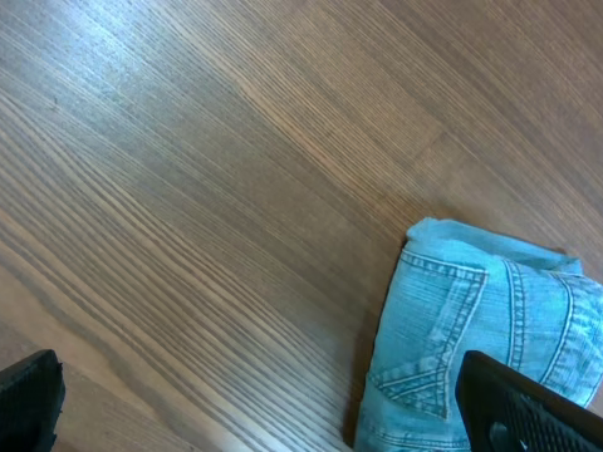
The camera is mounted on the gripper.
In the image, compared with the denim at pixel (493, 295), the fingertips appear lower.
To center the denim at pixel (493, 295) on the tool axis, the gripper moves 18.3 centimeters right and 11.9 centimeters down.
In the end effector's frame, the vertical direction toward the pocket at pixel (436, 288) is down.
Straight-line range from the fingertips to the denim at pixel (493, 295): 29.2 centimeters.
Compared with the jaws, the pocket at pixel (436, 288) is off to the right.
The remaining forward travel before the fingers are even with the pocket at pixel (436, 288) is 20.8 centimeters.
